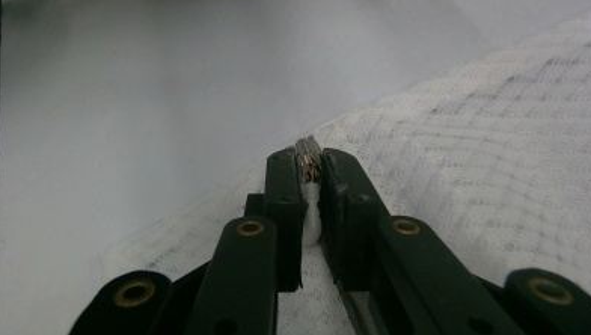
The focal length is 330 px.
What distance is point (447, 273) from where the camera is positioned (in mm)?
57

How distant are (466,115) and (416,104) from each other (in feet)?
0.054

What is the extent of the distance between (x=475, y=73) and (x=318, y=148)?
2.54 inches

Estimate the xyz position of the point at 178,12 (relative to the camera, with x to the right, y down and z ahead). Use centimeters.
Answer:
(-6.1, -8.0, 16.9)

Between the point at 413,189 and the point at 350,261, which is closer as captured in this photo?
the point at 350,261

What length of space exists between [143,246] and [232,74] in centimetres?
7.9

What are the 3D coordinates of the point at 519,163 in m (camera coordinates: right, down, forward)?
(0.068, -0.001, 0.100)

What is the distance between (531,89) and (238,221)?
106mm

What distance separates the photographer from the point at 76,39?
7.07 inches

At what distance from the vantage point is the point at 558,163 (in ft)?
0.324

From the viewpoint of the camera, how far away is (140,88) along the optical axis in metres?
0.152

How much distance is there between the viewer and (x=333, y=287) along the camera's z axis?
9.3cm

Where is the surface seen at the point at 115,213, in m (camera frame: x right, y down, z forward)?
(-0.071, 0.018, 0.128)

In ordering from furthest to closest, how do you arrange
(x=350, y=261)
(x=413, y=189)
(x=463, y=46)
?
(x=463, y=46) → (x=413, y=189) → (x=350, y=261)

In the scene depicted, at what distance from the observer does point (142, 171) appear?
133 mm

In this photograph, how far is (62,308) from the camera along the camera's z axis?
0.116 metres

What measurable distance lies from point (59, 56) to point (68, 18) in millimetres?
30

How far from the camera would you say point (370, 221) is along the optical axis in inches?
2.87

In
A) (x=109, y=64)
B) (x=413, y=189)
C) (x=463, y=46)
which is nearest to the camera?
(x=413, y=189)

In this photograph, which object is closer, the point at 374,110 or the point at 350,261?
the point at 350,261

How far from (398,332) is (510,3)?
0.437ft

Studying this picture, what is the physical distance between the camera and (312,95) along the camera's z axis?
0.129 metres
